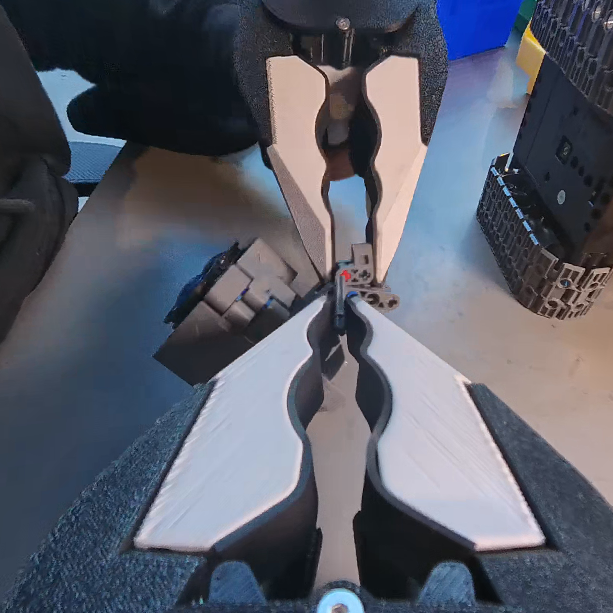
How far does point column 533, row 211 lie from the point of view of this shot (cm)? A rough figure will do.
26 centimeters
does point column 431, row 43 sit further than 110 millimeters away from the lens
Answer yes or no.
yes
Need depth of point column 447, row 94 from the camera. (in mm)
464 millimeters
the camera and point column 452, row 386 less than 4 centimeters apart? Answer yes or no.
no
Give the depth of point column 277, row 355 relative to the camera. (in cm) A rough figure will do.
10 centimeters
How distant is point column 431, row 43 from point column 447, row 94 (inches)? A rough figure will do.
12 inches
